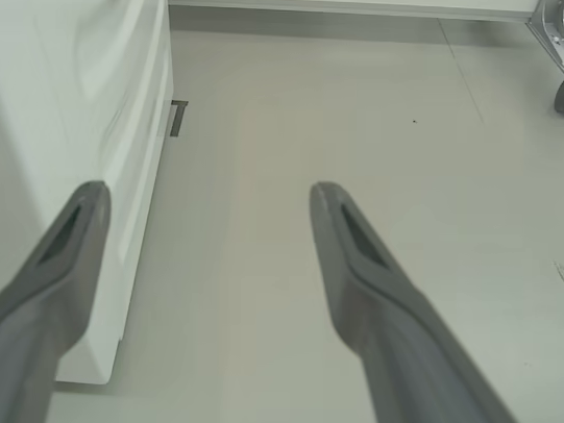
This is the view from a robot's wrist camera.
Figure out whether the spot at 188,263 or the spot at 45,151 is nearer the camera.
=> That would be the spot at 45,151.
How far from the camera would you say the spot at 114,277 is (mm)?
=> The depth is 418 mm.
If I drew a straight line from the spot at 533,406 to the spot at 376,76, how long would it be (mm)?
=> They're about 500 mm apart.
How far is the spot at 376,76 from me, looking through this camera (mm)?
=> 824 mm, roughly.
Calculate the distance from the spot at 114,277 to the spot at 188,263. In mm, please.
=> It's about 139 mm.
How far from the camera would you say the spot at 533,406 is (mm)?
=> 511 mm.
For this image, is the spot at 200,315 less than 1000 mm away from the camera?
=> yes
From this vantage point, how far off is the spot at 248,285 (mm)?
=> Somewhere near 544 mm.
